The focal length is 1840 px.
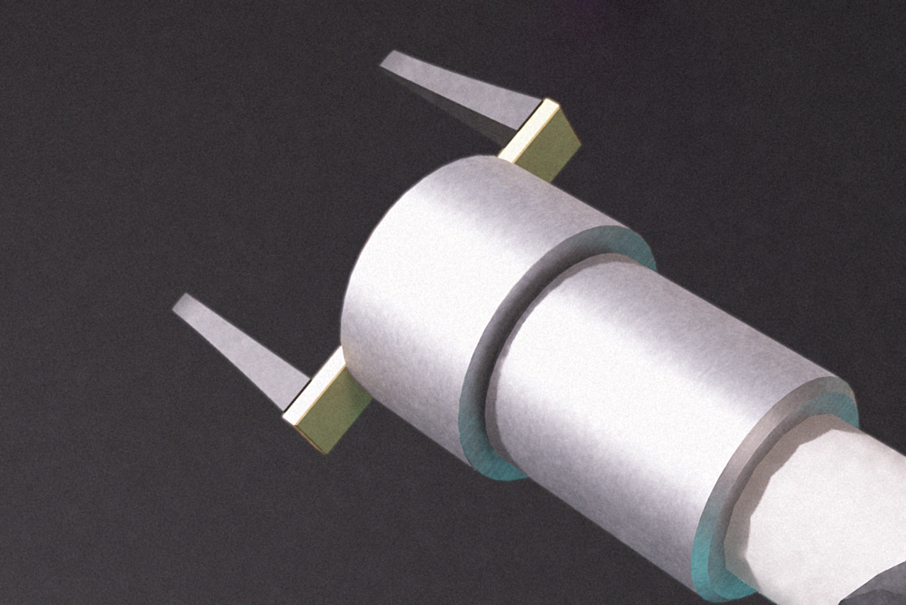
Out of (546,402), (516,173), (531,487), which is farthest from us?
(531,487)

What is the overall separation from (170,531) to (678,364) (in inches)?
50.51

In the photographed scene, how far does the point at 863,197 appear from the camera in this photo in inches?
86.40

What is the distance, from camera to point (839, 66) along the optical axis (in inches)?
96.65

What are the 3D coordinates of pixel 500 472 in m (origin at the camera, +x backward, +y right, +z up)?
(-0.527, 0.013, -0.049)

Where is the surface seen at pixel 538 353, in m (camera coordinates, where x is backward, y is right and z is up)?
(-0.487, 0.023, -0.014)

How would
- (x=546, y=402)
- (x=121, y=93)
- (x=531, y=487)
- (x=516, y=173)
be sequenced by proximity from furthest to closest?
1. (x=121, y=93)
2. (x=531, y=487)
3. (x=516, y=173)
4. (x=546, y=402)

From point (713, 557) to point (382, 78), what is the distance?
6.451 ft

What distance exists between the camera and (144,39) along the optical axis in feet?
8.06

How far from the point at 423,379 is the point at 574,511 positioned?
1248 millimetres

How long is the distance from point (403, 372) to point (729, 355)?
3.73 inches

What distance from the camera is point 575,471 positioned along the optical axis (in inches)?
18.97

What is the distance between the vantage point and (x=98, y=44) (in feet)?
8.01

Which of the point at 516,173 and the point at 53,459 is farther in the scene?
the point at 53,459

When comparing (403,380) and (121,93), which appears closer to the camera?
(403,380)

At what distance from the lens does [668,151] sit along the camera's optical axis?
7.430 feet

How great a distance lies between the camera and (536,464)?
0.49m

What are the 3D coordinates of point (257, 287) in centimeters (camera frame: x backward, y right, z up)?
(-200.9, -21.4, 1.6)

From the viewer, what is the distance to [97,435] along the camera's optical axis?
1803 mm

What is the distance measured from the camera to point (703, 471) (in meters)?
0.45

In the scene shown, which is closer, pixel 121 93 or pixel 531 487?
pixel 531 487

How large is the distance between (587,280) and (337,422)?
0.10 metres

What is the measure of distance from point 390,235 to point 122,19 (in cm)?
206.5
